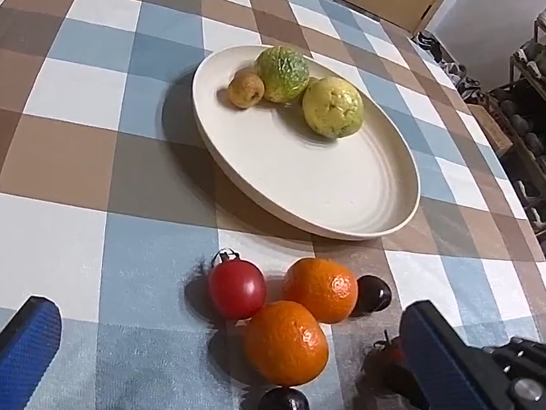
which is narrower irl: the green fruit near (281, 65) or the tomato near (238, 283)?
The tomato.

The white plate near (356, 188) is where the tomato near (238, 283) has to end up. Which way does it move, left or right?
Right.

what move in the camera's directions, left/right, up/down and forward/back, gets the tomato near (238, 283) to where the green fruit near (281, 65) is?
Right: 0.042 metres, up: 0.159 metres, forward: 0.130 metres.

Using the white plate near (356, 188) as the baseline, is the tomato near (238, 283) closer to the camera or farther from it?
Closer.

To get to the white plate near (356, 188), what vertical direction in the photo does the tomato near (238, 283) need to move in?
Up.

